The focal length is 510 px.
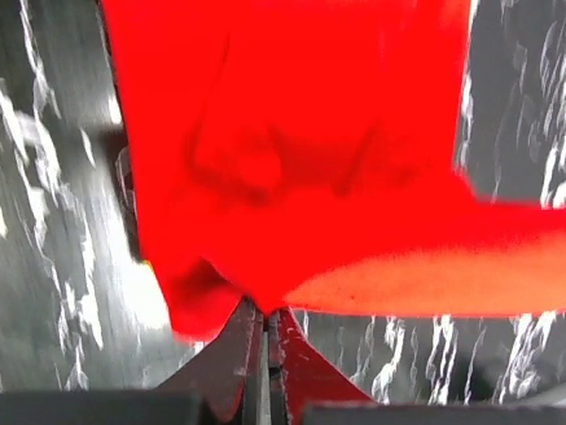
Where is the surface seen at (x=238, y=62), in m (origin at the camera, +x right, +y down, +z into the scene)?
(-0.025, -0.084, 0.291)

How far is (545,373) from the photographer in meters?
0.520

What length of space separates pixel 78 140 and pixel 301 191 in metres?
0.136

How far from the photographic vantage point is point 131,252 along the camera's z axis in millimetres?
294

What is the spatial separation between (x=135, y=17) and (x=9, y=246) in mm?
137

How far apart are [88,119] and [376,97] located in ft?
0.576

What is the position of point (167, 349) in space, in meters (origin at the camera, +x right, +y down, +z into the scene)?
(-0.075, 0.089, 0.321)

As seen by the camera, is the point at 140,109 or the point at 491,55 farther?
the point at 491,55

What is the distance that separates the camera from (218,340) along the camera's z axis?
10.4 cm

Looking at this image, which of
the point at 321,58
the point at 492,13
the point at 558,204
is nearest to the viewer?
the point at 321,58

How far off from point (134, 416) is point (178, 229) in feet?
0.885

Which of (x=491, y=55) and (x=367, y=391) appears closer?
(x=491, y=55)

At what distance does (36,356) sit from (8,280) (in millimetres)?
51

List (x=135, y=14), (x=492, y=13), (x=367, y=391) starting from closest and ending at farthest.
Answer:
(x=135, y=14) < (x=492, y=13) < (x=367, y=391)

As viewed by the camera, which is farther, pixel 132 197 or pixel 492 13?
pixel 492 13

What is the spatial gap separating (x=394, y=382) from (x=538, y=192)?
203mm

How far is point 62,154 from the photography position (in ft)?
0.866

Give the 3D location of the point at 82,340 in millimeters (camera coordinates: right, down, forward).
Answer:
(-120, 76, 295)

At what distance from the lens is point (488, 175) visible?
402 millimetres

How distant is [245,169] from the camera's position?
0.306m

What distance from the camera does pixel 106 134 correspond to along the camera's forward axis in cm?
27.1

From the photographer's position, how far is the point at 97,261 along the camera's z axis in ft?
0.940

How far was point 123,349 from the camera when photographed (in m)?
0.308
